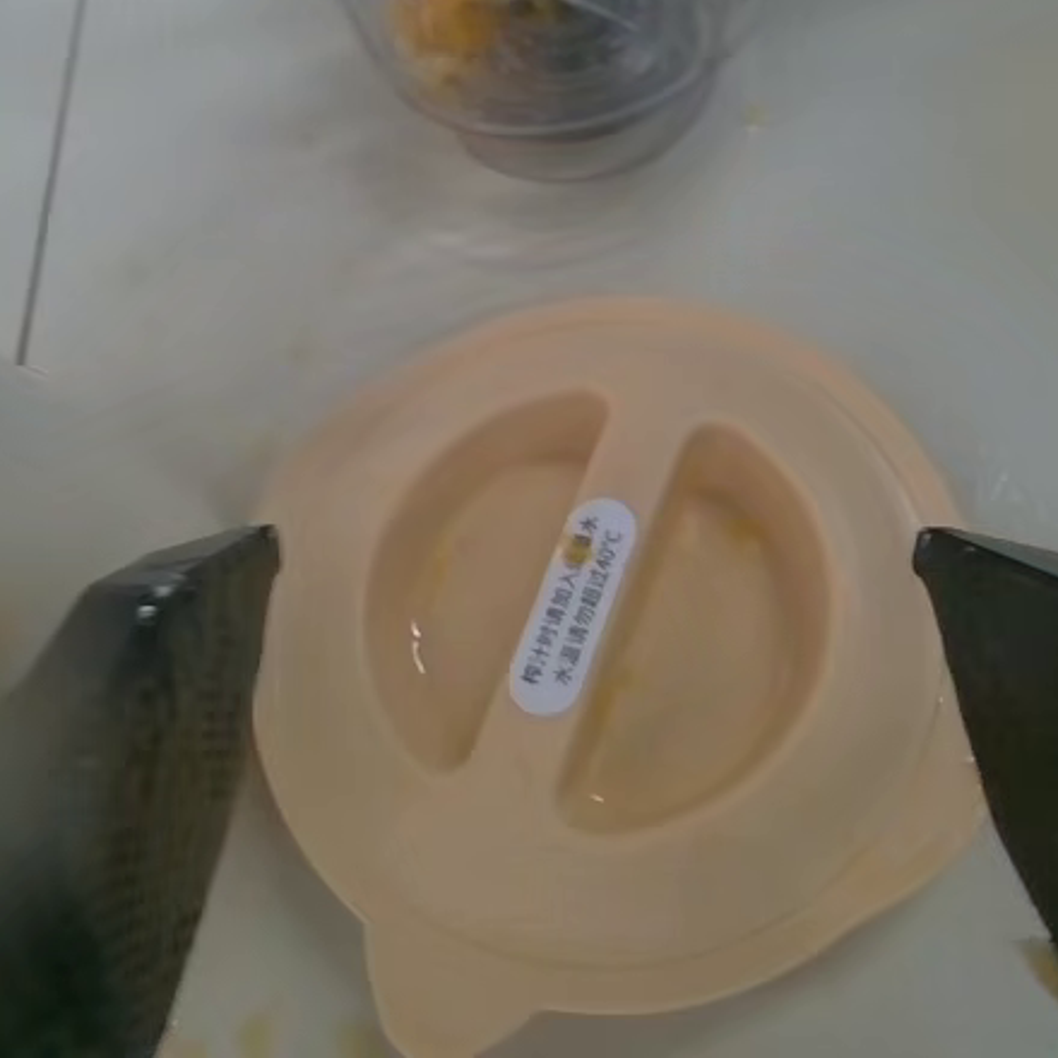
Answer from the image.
Quick one: depth of the small white label near 554,655?
The depth is 15.4 cm.
Let me know the depth of the lid near 609,722.
The lid near 609,722 sits about 15.8 cm away.
Looking at this picture, how long is the small white label near 554,655?
3.8 cm end to end.
Would you mind estimating how wide the small white label near 554,655 is?
About 1.2 cm across.
